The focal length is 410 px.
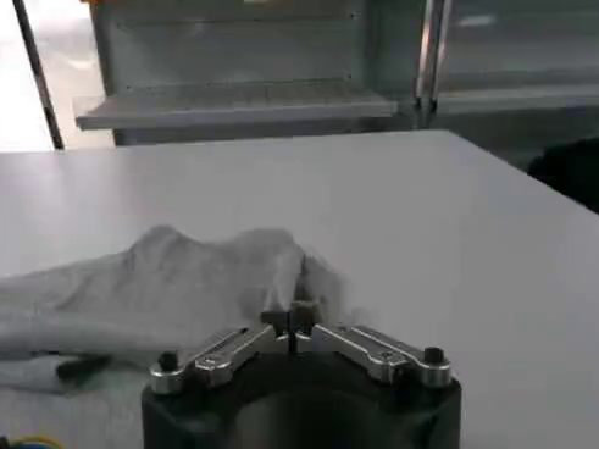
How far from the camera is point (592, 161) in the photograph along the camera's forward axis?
50.95 inches

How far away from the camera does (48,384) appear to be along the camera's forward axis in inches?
7.84

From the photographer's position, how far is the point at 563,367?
0.22m

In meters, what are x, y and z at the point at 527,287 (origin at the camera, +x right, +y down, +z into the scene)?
(0.157, 0.043, 0.285)

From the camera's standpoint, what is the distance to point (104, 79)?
4.528 feet

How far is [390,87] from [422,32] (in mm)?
302

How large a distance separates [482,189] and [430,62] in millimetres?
699

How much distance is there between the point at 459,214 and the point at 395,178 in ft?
0.34

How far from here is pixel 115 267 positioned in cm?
29.4

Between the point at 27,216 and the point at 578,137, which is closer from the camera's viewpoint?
the point at 27,216

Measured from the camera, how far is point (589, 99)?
1235mm

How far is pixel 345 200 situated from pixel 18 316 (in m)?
0.30

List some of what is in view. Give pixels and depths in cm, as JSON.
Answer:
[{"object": "shirt", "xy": [128, 299], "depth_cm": 26.6}]

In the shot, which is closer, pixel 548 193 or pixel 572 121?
pixel 548 193

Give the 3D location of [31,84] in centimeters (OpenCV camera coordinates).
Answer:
(-109.9, -57.2, 159.3)

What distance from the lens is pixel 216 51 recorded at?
139.8 cm

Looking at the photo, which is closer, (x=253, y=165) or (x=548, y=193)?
(x=548, y=193)

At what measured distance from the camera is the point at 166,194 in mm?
440
